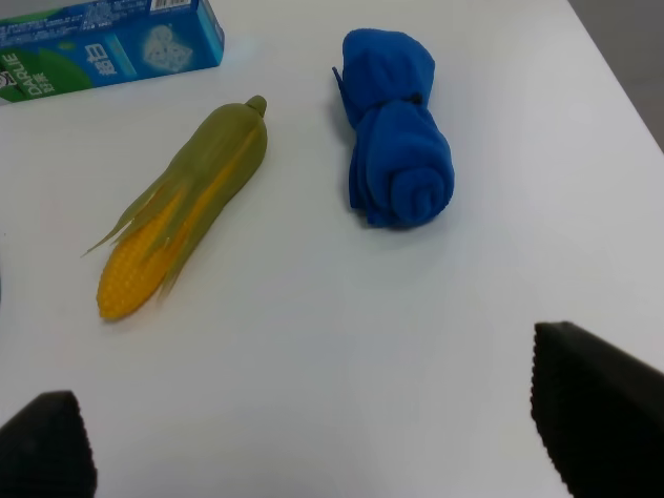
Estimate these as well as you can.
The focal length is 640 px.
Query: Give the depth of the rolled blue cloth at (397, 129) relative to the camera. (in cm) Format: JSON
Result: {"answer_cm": 40.0}
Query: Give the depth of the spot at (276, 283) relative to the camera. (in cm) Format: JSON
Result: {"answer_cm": 41.0}
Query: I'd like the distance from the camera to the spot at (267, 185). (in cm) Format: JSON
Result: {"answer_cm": 46.4}
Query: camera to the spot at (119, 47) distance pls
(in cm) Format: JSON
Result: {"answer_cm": 50.8}
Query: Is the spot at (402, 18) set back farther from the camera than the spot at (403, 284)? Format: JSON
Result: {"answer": true}
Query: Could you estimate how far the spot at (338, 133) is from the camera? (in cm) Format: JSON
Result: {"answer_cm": 48.7}
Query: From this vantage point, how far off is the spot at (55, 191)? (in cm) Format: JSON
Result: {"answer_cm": 48.5}
